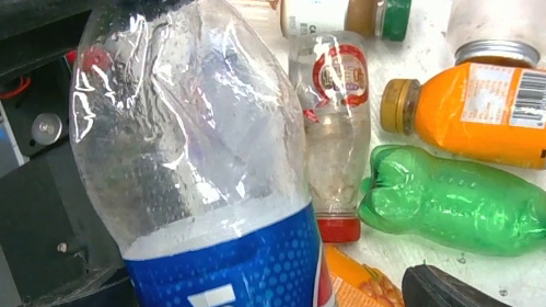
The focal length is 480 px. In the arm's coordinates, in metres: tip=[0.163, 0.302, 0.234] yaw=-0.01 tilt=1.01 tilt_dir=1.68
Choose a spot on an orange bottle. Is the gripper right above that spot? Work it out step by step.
Orange bottle: at (480, 113)
Spot straight below the gripper: (269, 271)
Gap right in the picture ~ 0.101 m
Gap up in the picture ~ 0.099 m
Picture right, in the arm's axes = (cos(yaw), sin(yaw)) = (cos(-0.01), sin(-0.01)) = (1.000, -0.010)
Picture up, in the arm's axes = (-sin(yaw), cos(yaw)) = (0.010, 1.000)
Move = gap right * picture right + gap up * picture up = 0.101 * (1.000, -0.010) + 0.099 * (0.010, 1.000) = (0.102, 0.098) m
Target = tip + move = (0.163, 0.302) + (0.102, 0.098) = (0.265, 0.400) m
Distance to move = sqrt(0.102**2 + 0.098**2) = 0.141 m
Lined up (within 0.02 m)? 0.141 >= 0.02, so no
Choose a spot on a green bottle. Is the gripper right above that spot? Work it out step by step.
Green bottle: at (464, 205)
Spot straight below the gripper: (269, 271)
Gap right in the picture ~ 0.091 m
Gap up in the picture ~ 0.042 m
Picture right, in the arm's axes = (cos(yaw), sin(yaw)) = (cos(-0.01), sin(-0.01)) = (1.000, -0.010)
Picture up, in the arm's axes = (-sin(yaw), cos(yaw)) = (0.010, 1.000)
Move = gap right * picture right + gap up * picture up = 0.091 * (1.000, -0.010) + 0.042 * (0.010, 1.000) = (0.091, 0.041) m
Target = tip + move = (0.163, 0.302) + (0.091, 0.041) = (0.254, 0.343) m
Distance to move = sqrt(0.091**2 + 0.041**2) = 0.100 m
Lined up (within 0.02 m)? 0.100 >= 0.02, so no
